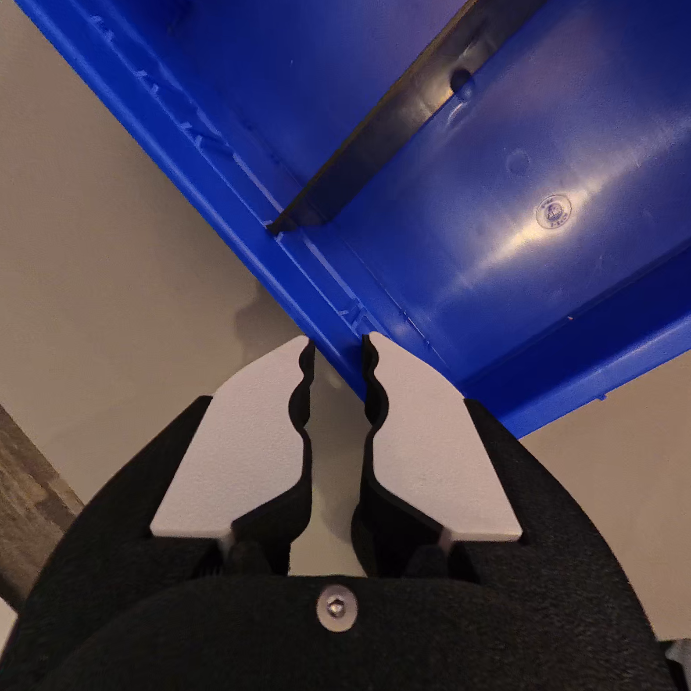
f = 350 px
(1) Looking at this photo, is the spot at x=163, y=132 farther from the camera than the spot at x=293, y=30? Return JSON.
Solution: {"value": false}
(2) what depth is the spot at x=122, y=296 at
I need it in cm. Return JSON.
Solution: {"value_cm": 25.5}
(3) How much distance lies between the spot at x=163, y=132 and the spot at x=18, y=444, point to point? I need it in cm. Return JSON.
Solution: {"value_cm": 190.5}
(4) I'd like to know which is nearer the camera: the spot at x=596, y=630 or the spot at x=18, y=444. Return JSON.
Solution: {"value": "spot at x=596, y=630"}
